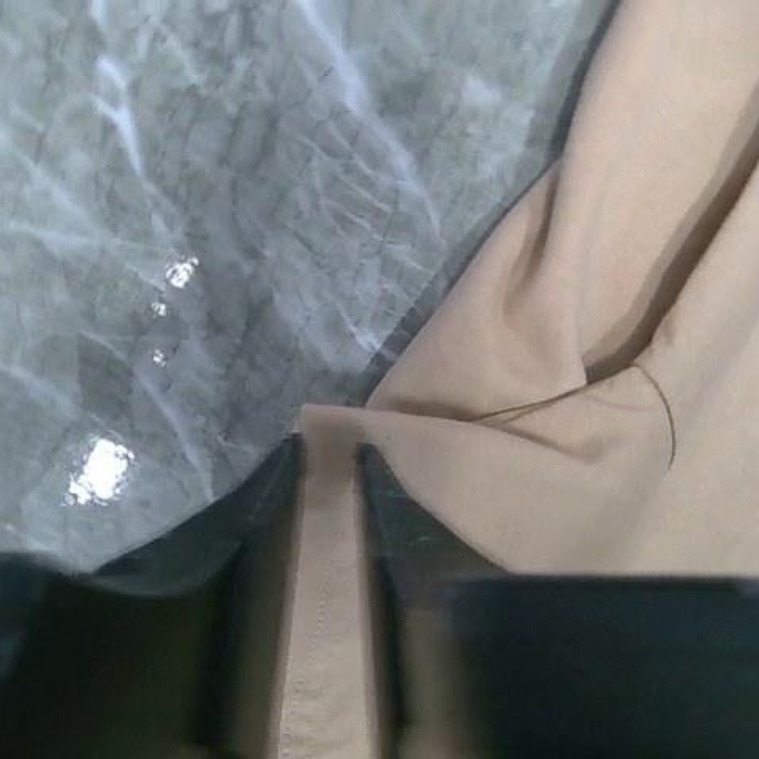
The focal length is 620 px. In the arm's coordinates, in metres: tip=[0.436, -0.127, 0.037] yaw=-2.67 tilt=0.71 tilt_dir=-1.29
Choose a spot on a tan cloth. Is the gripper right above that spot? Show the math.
Tan cloth: pixel (628, 396)
Spot straight below the gripper: (325, 447)
Offset right in the picture ~ 0.081 m
Offset up in the picture ~ 0.012 m
Picture right, in the arm's axes = (cos(yaw), sin(yaw)) = (cos(-2.67), sin(-2.67)) = (-0.891, -0.454)
Picture up, in the arm's axes = (-sin(yaw), cos(yaw)) = (0.454, -0.891)
Move = offset right * picture right + offset up * picture up = 0.081 * (-0.891, -0.454) + 0.012 * (0.454, -0.891) = (-0.067, -0.047) m
New position = tip + move = (0.436, -0.127) + (-0.067, -0.047) = (0.369, -0.174) m
Distance to move = sqrt((-0.067)**2 + (-0.047)**2) = 0.082 m
Lined up (within 0.02 m)? 0.082 >= 0.02, so no
